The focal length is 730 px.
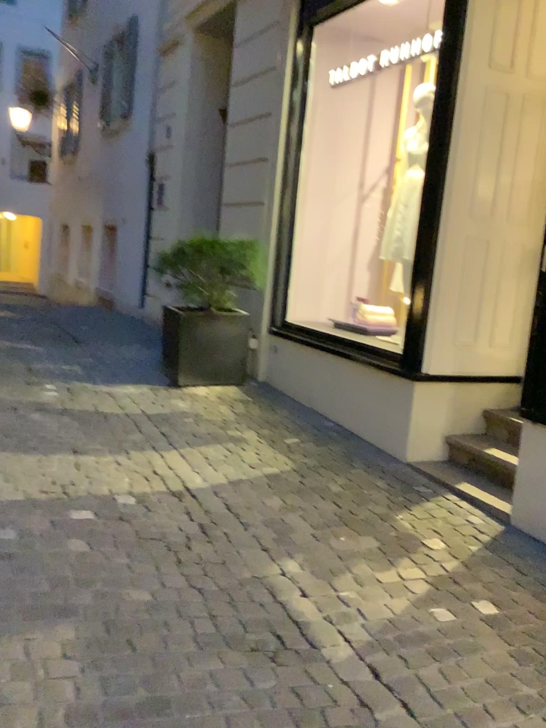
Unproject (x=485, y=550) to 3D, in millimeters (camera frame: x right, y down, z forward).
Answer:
(964, 842, 3306)

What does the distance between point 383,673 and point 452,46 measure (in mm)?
3440

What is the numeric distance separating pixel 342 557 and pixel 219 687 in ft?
3.57

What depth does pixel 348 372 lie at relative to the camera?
16.2 feet

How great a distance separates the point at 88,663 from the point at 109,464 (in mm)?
1795

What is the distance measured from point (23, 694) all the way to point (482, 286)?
3519 mm

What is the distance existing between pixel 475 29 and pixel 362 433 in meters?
2.56

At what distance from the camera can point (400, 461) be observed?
4455 millimetres

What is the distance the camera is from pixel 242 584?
282cm

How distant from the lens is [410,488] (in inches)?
157

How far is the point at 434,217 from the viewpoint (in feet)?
14.1

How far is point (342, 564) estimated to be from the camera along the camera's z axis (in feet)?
10.1

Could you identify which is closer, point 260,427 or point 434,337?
point 434,337

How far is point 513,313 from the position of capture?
4.74 metres

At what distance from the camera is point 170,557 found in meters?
2.95

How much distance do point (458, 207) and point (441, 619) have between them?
8.32 ft

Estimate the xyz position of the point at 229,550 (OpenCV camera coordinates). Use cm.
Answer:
(-19, 79, 311)

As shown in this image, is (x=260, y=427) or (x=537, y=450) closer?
(x=537, y=450)

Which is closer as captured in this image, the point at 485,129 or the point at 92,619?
the point at 92,619

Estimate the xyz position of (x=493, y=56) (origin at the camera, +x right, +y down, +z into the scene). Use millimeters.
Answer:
(1321, -1843, 4276)

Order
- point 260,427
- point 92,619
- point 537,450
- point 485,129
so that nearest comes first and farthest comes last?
1. point 92,619
2. point 537,450
3. point 485,129
4. point 260,427

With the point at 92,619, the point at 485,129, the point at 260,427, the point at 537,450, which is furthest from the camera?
the point at 260,427

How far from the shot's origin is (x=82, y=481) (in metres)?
3.58
